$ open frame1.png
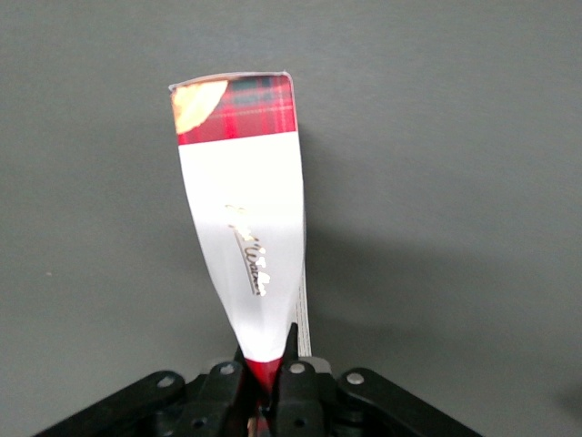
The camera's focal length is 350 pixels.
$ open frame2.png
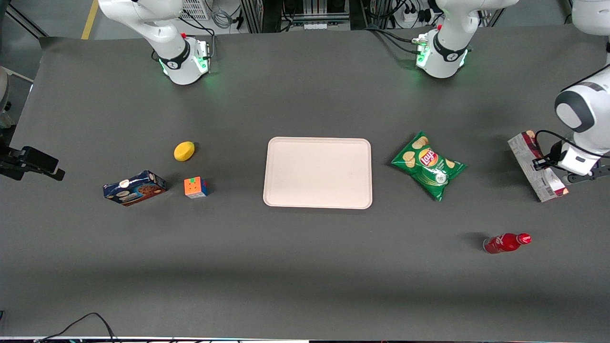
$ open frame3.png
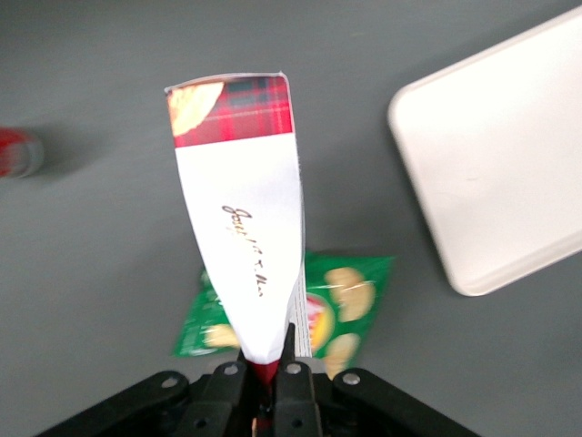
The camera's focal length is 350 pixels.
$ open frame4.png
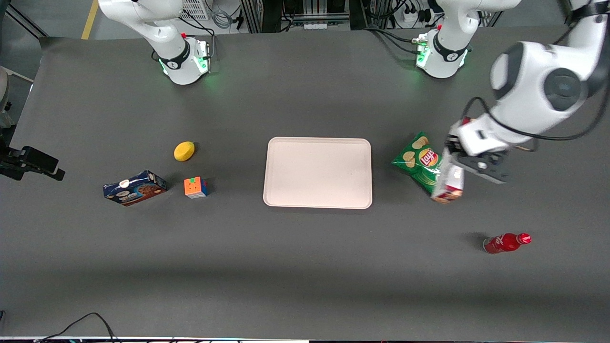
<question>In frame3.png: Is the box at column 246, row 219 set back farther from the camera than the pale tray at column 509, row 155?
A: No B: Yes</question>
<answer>A</answer>
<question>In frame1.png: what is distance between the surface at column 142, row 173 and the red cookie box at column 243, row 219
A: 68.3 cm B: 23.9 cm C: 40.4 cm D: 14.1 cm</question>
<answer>D</answer>
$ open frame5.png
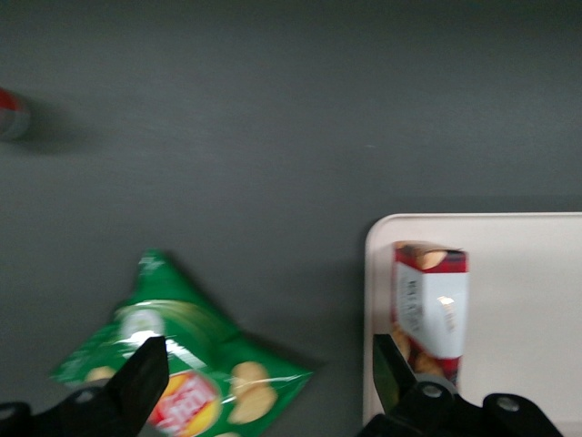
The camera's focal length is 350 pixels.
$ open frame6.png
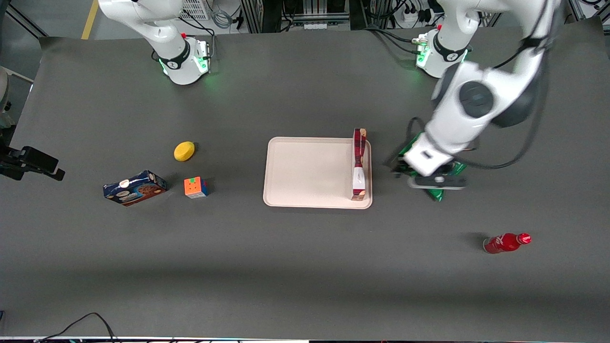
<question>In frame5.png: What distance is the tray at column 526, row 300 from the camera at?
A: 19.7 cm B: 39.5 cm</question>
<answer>B</answer>
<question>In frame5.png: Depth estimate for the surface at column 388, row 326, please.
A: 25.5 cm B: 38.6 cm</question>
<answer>B</answer>
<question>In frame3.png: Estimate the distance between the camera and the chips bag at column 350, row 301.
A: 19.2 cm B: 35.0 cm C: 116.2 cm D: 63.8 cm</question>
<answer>B</answer>
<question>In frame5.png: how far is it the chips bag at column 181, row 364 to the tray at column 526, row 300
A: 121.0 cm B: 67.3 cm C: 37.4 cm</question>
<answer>C</answer>
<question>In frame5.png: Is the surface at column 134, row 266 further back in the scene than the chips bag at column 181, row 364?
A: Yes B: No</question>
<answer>A</answer>
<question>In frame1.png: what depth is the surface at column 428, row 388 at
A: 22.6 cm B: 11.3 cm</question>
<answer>A</answer>
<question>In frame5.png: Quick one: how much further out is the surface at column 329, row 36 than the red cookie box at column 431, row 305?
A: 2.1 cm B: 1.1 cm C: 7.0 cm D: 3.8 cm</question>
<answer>C</answer>
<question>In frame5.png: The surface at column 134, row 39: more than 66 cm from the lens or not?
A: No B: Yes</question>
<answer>A</answer>
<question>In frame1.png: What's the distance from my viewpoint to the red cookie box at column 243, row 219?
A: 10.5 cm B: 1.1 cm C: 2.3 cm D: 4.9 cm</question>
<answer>A</answer>
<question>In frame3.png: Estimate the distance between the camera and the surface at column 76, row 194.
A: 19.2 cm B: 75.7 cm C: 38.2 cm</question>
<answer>C</answer>
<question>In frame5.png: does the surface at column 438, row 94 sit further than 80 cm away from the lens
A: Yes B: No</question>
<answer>B</answer>
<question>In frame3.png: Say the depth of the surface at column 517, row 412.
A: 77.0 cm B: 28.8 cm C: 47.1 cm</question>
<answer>C</answer>
